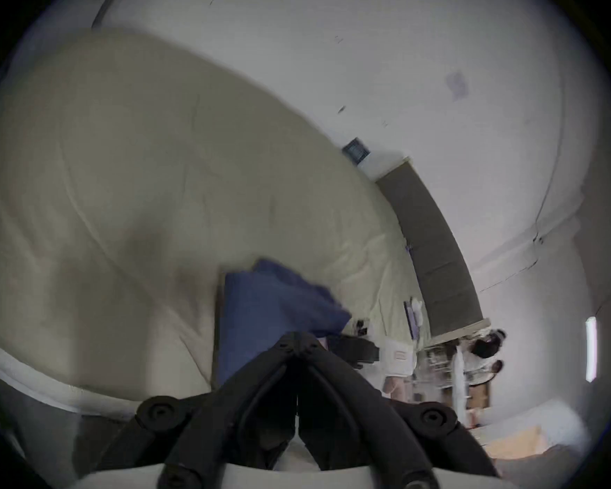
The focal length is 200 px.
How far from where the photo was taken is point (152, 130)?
0.221 meters

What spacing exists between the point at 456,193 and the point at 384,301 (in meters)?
1.776

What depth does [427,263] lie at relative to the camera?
2.973 feet

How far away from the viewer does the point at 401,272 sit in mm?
780

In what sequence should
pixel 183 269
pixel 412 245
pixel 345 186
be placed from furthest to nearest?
pixel 412 245 → pixel 345 186 → pixel 183 269

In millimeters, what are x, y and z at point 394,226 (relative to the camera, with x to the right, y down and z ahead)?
(481, -100, 996)

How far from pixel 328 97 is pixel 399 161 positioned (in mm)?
696

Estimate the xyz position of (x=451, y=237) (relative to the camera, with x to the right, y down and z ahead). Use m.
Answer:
(0.775, -0.044, 0.863)

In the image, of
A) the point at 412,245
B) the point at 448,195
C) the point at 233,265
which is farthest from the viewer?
the point at 448,195

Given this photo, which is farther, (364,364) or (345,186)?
(345,186)

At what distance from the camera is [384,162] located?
1.316 m

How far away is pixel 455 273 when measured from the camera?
79.4cm

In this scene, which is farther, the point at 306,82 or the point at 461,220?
the point at 461,220

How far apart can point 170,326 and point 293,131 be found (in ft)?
2.357

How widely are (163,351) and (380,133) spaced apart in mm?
1422

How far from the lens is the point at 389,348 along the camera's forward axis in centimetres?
29.1

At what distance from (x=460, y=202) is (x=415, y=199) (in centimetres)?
118.1

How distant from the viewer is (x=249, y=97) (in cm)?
56.0

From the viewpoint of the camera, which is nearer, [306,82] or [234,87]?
[234,87]

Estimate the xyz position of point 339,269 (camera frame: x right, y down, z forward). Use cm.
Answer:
(7.8, 5.8, 44.4)

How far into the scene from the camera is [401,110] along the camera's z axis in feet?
3.143

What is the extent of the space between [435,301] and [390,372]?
73.8cm

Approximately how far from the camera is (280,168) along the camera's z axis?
0.446m
